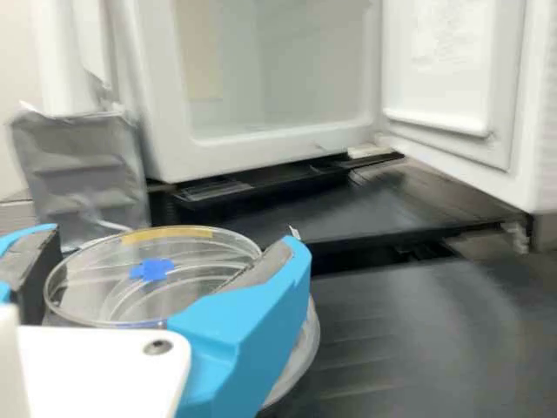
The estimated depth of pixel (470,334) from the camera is 17.4 cm.
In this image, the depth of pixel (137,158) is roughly 33.3 cm.
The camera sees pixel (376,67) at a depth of 50.9 cm.
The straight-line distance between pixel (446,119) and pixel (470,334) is 20.2 cm.
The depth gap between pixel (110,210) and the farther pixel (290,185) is 8.0 cm.
